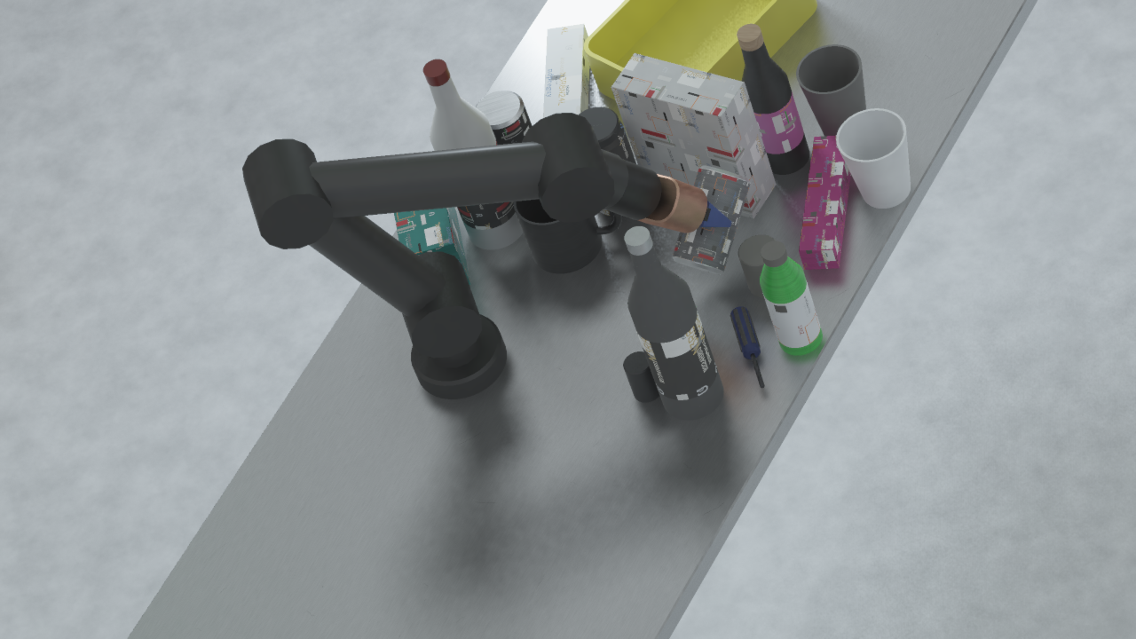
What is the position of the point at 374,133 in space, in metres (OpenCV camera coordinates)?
(-0.314, -0.301, 6.570)

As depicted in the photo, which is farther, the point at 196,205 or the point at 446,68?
the point at 196,205

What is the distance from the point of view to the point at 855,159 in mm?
4951

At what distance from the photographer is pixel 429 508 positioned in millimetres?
4901

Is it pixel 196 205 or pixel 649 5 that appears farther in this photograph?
pixel 196 205

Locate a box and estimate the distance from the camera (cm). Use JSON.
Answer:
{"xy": [692, 124], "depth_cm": 497.3}

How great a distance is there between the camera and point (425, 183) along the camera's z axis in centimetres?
473.0

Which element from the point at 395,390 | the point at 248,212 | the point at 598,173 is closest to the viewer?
the point at 598,173

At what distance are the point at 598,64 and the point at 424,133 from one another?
135.4 cm

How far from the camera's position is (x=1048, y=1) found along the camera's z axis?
20.977 ft

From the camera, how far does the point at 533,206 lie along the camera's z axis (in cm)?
510.4

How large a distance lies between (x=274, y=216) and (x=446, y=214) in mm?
430

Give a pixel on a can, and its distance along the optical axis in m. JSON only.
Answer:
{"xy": [713, 240], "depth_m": 4.938}

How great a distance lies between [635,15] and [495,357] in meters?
0.562

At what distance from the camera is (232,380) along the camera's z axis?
20.684 feet

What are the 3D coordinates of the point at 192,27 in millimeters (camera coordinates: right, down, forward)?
(-632, -490, 6831)

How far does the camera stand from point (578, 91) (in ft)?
17.164

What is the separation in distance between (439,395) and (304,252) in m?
1.477

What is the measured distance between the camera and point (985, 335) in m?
5.999
